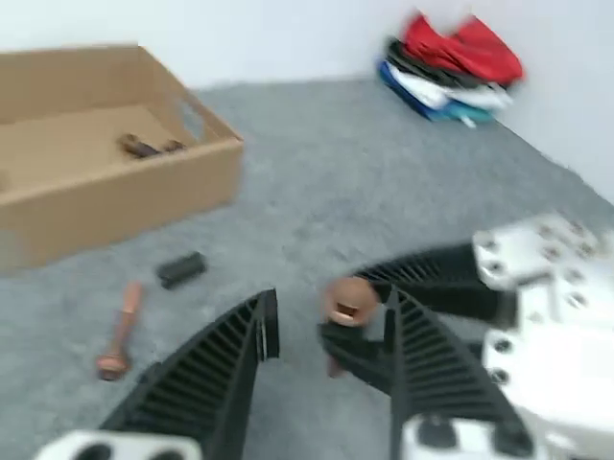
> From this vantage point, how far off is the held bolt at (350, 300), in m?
0.166 meters.
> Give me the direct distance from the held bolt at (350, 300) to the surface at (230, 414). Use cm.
8.6 centimeters.
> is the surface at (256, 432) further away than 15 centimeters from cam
Yes.
